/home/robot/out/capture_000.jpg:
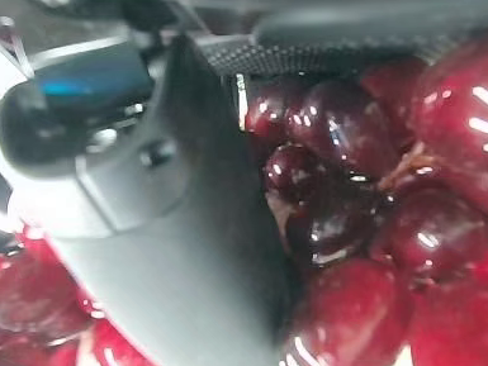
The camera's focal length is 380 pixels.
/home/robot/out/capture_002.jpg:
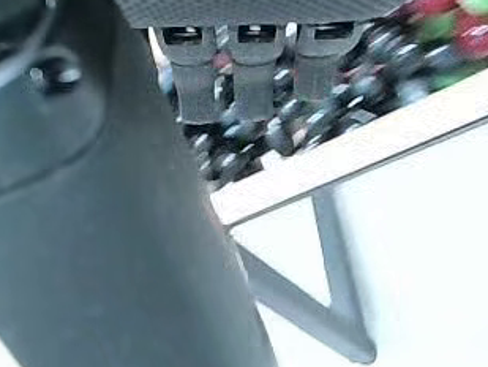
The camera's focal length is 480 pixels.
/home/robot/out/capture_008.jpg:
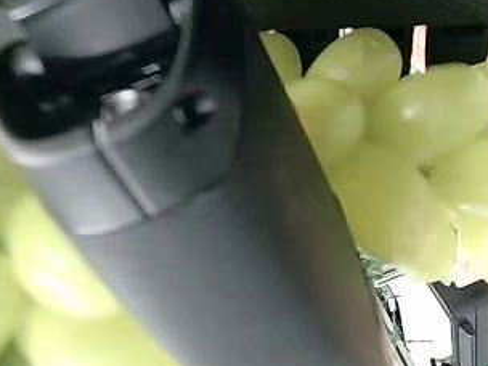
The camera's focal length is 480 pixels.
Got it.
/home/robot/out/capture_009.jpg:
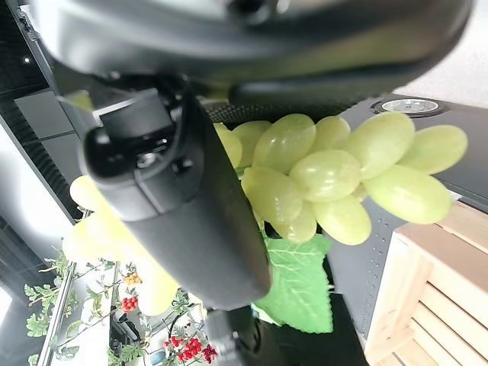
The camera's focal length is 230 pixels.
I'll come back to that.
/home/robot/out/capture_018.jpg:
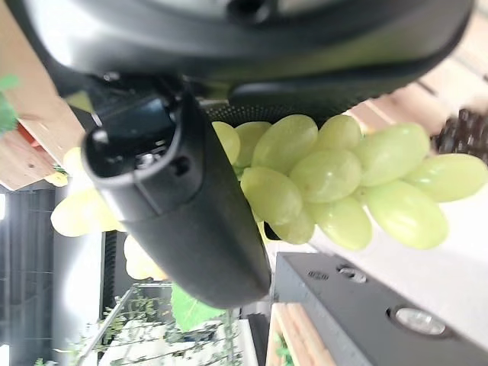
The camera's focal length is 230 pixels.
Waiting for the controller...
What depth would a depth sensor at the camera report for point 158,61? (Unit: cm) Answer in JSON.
{"answer_cm": 4.5}

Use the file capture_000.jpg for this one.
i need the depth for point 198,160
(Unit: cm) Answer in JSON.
{"answer_cm": 5.5}

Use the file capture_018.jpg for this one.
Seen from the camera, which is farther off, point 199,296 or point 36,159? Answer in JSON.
{"answer": "point 36,159"}

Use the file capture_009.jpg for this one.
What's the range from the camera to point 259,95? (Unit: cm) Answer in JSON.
{"answer_cm": 5.8}

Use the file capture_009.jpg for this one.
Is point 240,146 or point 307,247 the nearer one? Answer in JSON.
{"answer": "point 240,146"}

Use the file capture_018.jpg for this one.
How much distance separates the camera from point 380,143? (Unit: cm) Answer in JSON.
{"answer_cm": 9.0}

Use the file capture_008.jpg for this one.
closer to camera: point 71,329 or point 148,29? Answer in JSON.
{"answer": "point 148,29"}

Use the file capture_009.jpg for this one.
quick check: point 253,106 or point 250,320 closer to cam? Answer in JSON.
{"answer": "point 253,106"}

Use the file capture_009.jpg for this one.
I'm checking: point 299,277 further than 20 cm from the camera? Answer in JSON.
{"answer": false}

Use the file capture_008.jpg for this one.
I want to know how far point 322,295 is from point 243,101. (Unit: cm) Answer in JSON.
{"answer_cm": 2.6}

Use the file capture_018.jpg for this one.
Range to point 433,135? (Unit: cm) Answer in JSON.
{"answer_cm": 47.6}

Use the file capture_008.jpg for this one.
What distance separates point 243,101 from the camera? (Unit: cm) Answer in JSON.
{"answer_cm": 5.3}

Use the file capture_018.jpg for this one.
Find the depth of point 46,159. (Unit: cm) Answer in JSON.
{"answer_cm": 31.2}

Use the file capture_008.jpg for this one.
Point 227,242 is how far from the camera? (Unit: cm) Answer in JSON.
{"answer_cm": 5.4}

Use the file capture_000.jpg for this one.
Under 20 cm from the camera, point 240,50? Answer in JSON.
{"answer": true}

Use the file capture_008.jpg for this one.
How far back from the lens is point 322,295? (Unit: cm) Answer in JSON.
{"answer_cm": 6.1}

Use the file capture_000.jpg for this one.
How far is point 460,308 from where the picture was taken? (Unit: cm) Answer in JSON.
{"answer_cm": 6.9}

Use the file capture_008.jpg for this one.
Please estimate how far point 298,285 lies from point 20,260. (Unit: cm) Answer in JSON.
{"answer_cm": 7.4}

